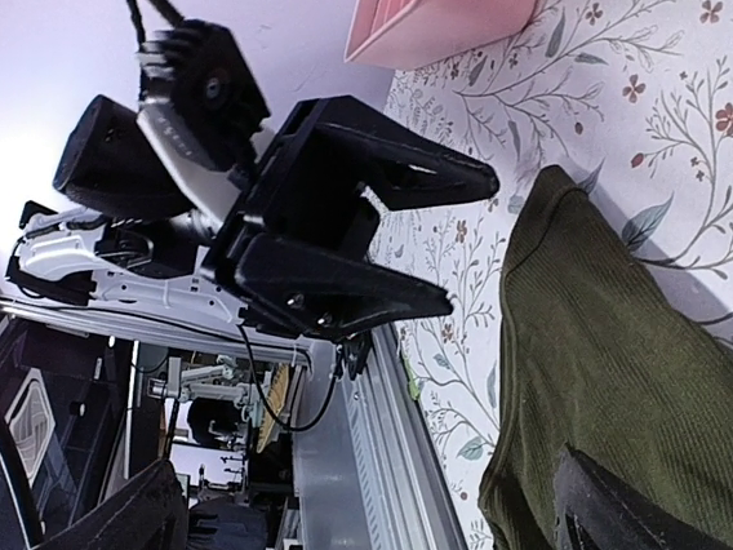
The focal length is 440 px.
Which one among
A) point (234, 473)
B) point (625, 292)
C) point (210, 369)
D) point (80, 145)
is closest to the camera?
point (625, 292)

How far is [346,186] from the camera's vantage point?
211mm

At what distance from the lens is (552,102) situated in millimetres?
228

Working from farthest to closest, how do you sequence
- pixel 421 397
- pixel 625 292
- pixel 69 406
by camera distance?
pixel 69 406 → pixel 421 397 → pixel 625 292

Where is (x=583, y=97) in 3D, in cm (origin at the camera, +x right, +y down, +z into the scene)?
(11.6, -9.3, 20.1)

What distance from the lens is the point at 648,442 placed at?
0.130 meters

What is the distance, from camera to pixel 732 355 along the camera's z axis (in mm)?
109

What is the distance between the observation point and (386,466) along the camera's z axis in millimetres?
400

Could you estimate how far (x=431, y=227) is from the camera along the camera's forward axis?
38.7 centimetres

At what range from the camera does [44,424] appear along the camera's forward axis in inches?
123.34

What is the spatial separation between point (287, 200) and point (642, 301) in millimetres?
150

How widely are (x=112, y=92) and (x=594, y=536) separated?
0.762 meters

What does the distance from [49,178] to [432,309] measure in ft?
2.561

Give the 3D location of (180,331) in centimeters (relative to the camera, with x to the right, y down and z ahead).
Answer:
(-37.1, 11.4, 82.1)

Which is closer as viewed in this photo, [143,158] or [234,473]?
[143,158]

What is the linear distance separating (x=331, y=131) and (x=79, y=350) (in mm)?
991

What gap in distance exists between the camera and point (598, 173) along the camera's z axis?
0.621 ft

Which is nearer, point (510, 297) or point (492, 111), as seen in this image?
point (510, 297)

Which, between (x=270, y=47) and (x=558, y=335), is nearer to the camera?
(x=558, y=335)

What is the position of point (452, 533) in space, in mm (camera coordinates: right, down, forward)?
(64, 193, 286)

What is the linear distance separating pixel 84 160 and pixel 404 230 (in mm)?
324

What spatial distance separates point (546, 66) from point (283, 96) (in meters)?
0.497

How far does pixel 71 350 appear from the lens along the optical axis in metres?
0.870
